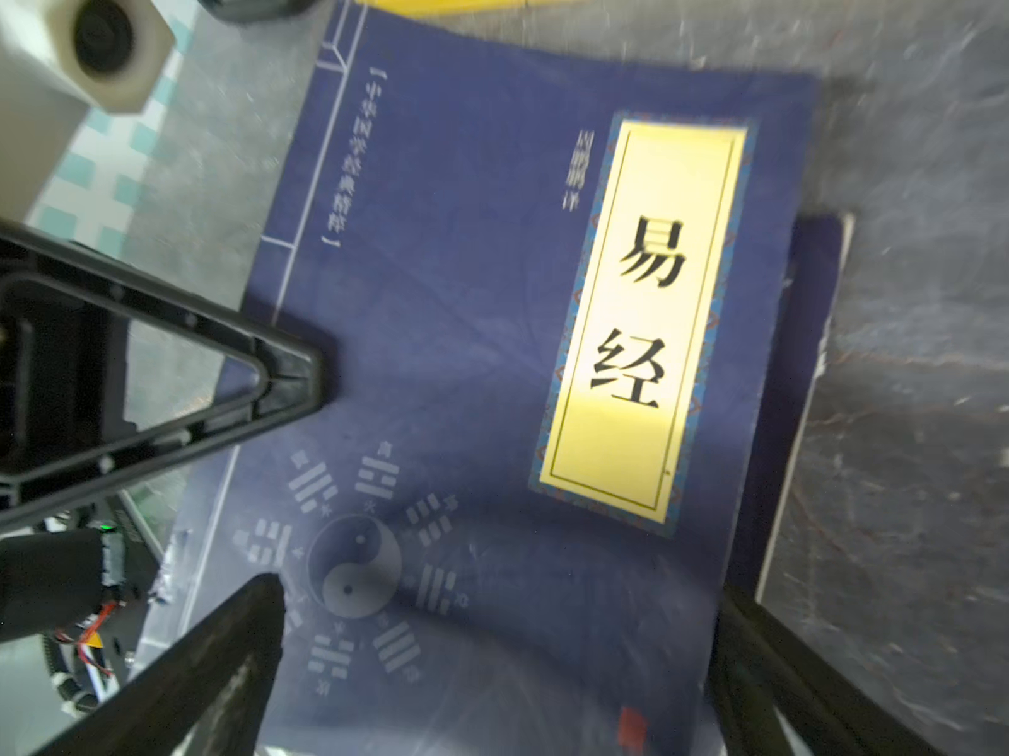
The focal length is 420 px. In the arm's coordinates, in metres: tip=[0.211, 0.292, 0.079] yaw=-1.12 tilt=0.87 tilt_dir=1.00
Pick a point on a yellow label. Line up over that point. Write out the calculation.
Yellow label: at (673, 174)
Where the gripper would land: (498, 605)
Error right in the image ≈ 0.045 m
Error up in the image ≈ 0.096 m
Image right, in the arm's axes = (cos(yaw), sin(yaw)) = (cos(-1.12), sin(-1.12)) = (0.436, -0.900)
Image up, in the arm's axes = (-sin(yaw), cos(yaw)) = (0.900, 0.436)
Move = error right × image right + error up × image up = 0.045 × (0.436, -0.900) + 0.096 × (0.900, 0.436) = (0.106, 0.001) m
New position = tip + move = (0.211, 0.292) + (0.106, 0.001) = (0.317, 0.293) m
Length of the move = √(0.106² + 0.001²) = 0.106 m
Already lined up (within 0.02 m)? 0.106 ≥ 0.02, so no
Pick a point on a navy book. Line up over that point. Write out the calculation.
Navy book: at (522, 256)
Where the gripper would land: (498, 605)
Error right in the image ≈ 0.010 m
Error up in the image ≈ 0.078 m
Image right, in the arm's axes = (cos(yaw), sin(yaw)) = (cos(-1.12), sin(-1.12)) = (0.436, -0.900)
Image up, in the arm's axes = (-sin(yaw), cos(yaw)) = (0.900, 0.436)
Move = error right × image right + error up × image up = 0.010 × (0.436, -0.900) + 0.078 × (0.900, 0.436) = (0.075, 0.025) m
New position = tip + move = (0.211, 0.292) + (0.075, 0.025) = (0.286, 0.317) m
Length of the move = √(0.075² + 0.025²) = 0.079 m
Already lined up (within 0.02 m)? 0.079 ≥ 0.02, so no
